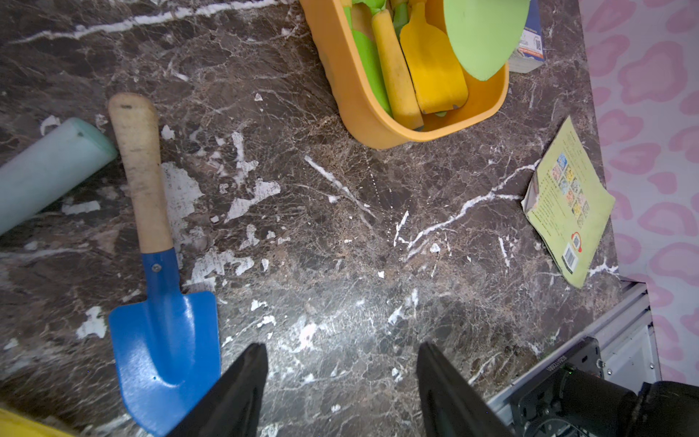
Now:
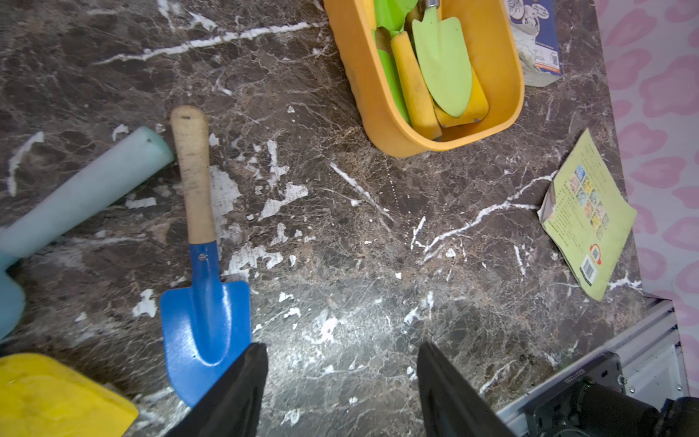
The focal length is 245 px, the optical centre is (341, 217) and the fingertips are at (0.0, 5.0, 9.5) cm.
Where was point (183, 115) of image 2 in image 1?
[122, 104]
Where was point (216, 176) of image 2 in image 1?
[172, 174]
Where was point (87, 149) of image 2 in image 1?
[8, 145]
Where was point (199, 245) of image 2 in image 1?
[153, 254]
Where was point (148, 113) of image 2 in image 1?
[85, 102]
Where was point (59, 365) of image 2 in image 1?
out of view
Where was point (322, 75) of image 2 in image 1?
[292, 59]
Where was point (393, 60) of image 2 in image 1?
[373, 41]
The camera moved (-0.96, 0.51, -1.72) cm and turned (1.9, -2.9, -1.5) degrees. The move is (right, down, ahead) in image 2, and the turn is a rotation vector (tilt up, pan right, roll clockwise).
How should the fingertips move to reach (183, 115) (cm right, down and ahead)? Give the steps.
Match in image 1: (122, 104)
Lens distortion: small
With the camera's turn undone = (122, 104) rotated by (-1.9, 2.9, 1.5) degrees = (149, 113)
Disparity in x = 149 - 183 = -34 px
Pixels from centre = 149 - 341 = -192 px
Depth = (focal length * move right - pixels from centre * move ahead) / disparity = (245 * (-0.96) - (-192) * (-1.72)) / (-34) = (-235.2 - 330.24) / (-34) = -565.44 / (-34) = 16.6 cm
Right of the camera ≈ -10.7 cm
Down from the camera ≈ -6.5 cm
From the fingertips = (right, down, depth) - fingertips = (-10.7, -6.5, 16.6) - (0.0, 5.0, 9.5) = (-10.7, -11.5, 7.1) cm
Is that point where the fingertips would close? no
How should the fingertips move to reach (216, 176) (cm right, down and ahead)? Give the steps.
Match in image 1: (172, 174)
Lens distortion: small
With the camera's turn undone = (172, 174) rotated by (-1.9, 2.9, 1.5) degrees = (192, 180)
Disparity in x = 192 - 216 = -24 px
Pixels from centre = 192 - 341 = -149 px
Depth = (focal length * move right - pixels from centre * move ahead) / disparity = (245 * (-0.96) - (-149) * (-1.72)) / (-24) = (-235.2 - 256.28) / (-24) = -491.48 / (-24) = 20.5 cm
Right of the camera ≈ -10.5 cm
Down from the camera ≈ -3.2 cm
From the fingertips = (right, down, depth) - fingertips = (-10.5, -3.2, 20.5) - (0.0, 5.0, 9.5) = (-10.5, -8.2, 11.0) cm
Is that point where the fingertips would close? no
